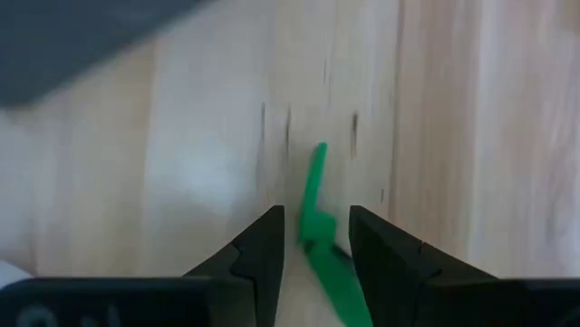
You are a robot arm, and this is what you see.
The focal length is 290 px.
Please report the distance between the lens and point x=190, y=34. Measure in centimetres. -> around 11.4 cm
Quick sanity check: point x=285, y=111 more than 20 cm out from the camera? -> no
Need depth of point x=255, y=189 from the camera. Measure in centimetres. -> around 11.4 cm
Where along the depth axis is point x=327, y=73, counting from the camera in centimetres? -> around 11.6 cm
What is the distance between the camera and point x=510, y=145 in centimetres? -> around 11.9 cm
From the camera, how far is point x=270, y=160 in centimetres? -> around 11.5 cm
What depth would a depth sensor at the camera report for point x=186, y=65 in centimetres? -> around 11.4 cm
